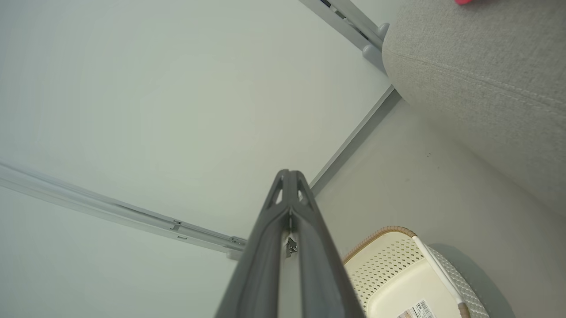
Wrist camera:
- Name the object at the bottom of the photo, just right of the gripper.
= It is a cream-coloured plastic basket with a tan rim.
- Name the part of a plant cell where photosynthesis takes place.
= The chloroplast
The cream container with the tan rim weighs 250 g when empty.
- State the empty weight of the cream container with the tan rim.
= It weighs 250 g when empty.
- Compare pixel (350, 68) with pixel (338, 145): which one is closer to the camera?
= pixel (350, 68)
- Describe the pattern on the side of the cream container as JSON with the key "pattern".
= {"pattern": "rows of small holes"}
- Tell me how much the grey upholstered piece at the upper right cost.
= I can't tell its price from the photo.
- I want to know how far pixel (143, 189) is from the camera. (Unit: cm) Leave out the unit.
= 85.9
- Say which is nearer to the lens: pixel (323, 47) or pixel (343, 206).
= pixel (323, 47)
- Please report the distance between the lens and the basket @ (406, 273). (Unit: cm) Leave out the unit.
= 47.3
